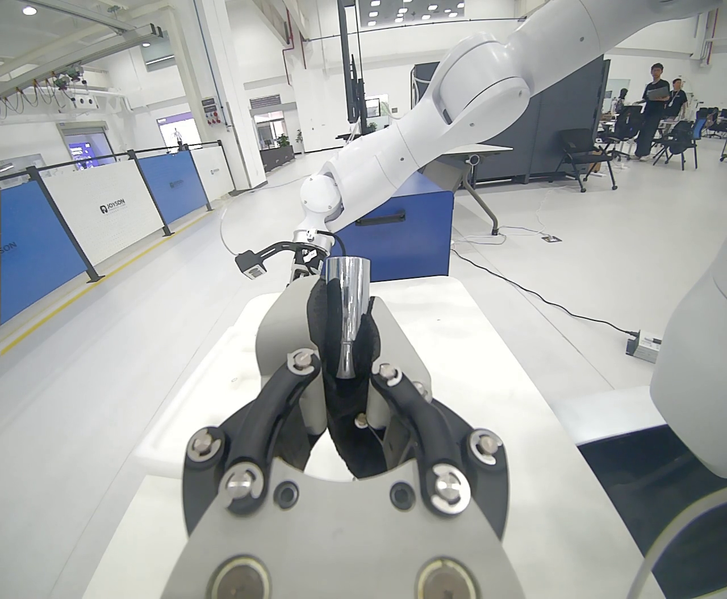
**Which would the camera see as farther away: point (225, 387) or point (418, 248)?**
point (418, 248)

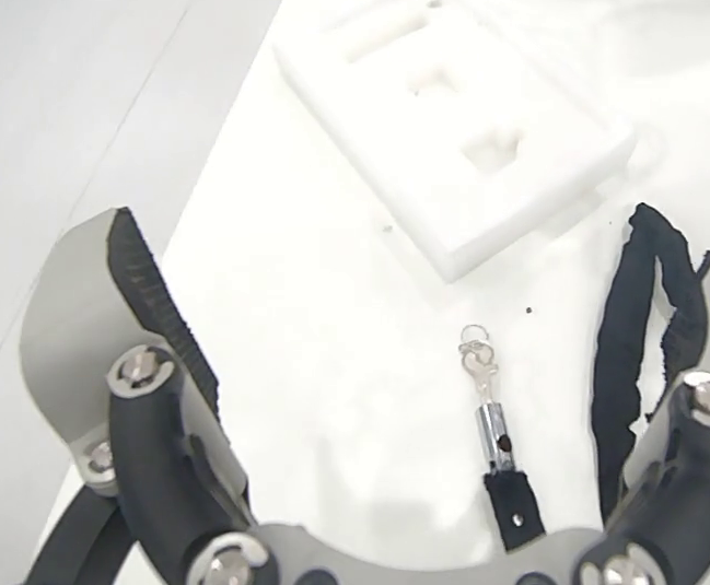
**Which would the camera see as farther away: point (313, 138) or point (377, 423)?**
point (313, 138)

